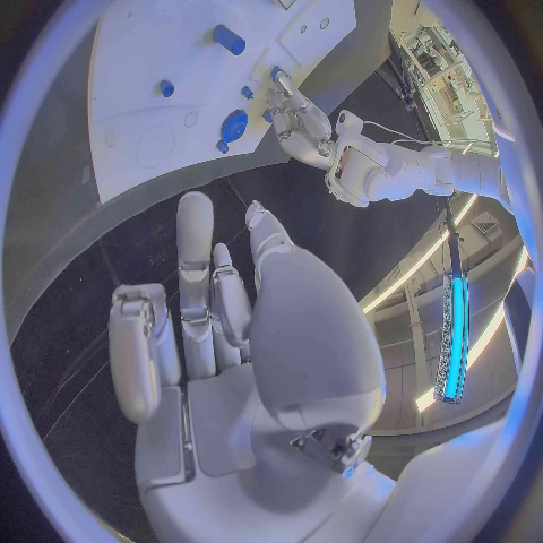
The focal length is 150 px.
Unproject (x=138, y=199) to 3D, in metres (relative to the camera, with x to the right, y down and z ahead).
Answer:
(-0.234, -0.105, 0.207)

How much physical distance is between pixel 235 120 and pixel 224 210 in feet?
2.291

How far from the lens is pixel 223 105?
190mm

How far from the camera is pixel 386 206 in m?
0.867

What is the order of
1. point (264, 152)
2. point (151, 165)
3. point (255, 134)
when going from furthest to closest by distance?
point (264, 152) > point (255, 134) > point (151, 165)

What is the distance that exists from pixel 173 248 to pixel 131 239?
22.8 cm

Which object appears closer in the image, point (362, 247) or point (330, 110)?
point (330, 110)

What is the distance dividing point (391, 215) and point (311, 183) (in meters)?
0.656

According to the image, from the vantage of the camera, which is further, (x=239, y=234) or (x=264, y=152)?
(x=239, y=234)

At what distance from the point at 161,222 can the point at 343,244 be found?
117.4 cm

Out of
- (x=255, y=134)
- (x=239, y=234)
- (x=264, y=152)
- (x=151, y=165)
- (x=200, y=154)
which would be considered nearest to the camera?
(x=151, y=165)

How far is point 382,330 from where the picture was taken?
2279 millimetres

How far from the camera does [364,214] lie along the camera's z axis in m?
0.921

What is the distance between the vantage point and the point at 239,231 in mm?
931

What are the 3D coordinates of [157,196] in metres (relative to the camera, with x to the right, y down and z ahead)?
(-0.220, -0.122, 0.248)

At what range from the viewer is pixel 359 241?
100.2 cm

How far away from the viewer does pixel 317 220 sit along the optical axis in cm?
97.0

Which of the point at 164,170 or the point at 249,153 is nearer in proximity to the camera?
the point at 164,170

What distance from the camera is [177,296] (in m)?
0.658

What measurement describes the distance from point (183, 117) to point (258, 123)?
0.208m

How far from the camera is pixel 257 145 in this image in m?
0.392

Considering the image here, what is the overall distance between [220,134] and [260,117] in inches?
4.43

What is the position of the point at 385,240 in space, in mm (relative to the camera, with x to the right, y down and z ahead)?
(908, -192, 959)
